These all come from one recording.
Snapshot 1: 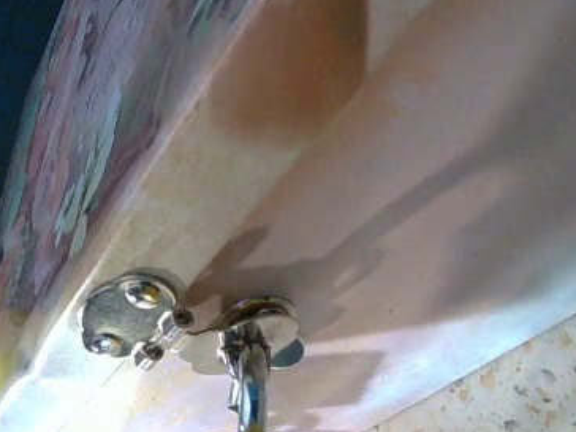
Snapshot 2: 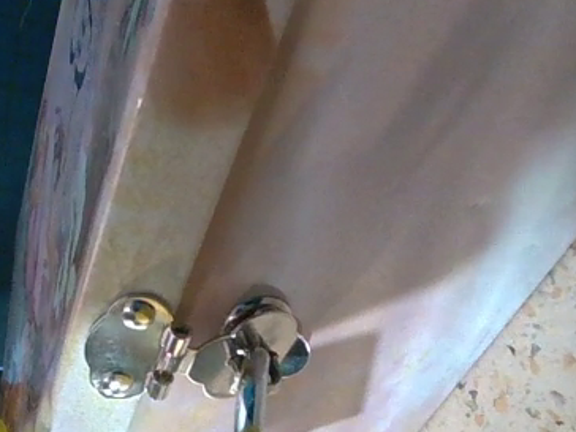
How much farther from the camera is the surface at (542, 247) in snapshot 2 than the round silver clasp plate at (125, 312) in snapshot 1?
2.8 centimetres

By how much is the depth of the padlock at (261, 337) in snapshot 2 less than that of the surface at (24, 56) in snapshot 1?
58.0 centimetres

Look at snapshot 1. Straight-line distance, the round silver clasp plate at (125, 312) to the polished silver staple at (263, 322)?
2.0 centimetres

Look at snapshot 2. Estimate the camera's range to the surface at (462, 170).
9.4 centimetres

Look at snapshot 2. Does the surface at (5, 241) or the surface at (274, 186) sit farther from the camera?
The surface at (5, 241)

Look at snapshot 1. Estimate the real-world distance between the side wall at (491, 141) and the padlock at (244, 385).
4.8 centimetres

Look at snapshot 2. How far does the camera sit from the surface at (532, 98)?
9.1 centimetres

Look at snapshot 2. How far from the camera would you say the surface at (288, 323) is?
9.7 centimetres

